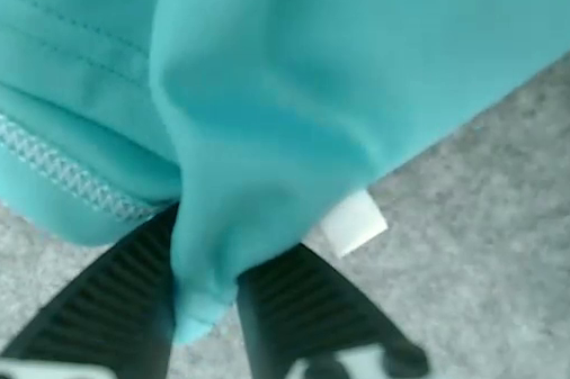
Query: Estimate how far from the lens the small white tag at (353, 223) is. Measure in cm. Roughly is fine. Write numbers in words.
Result: Twelve centimetres
Query: Can the hand, opened 3 centimetres, get around the small white tag at (353, 223)?
Result: Yes
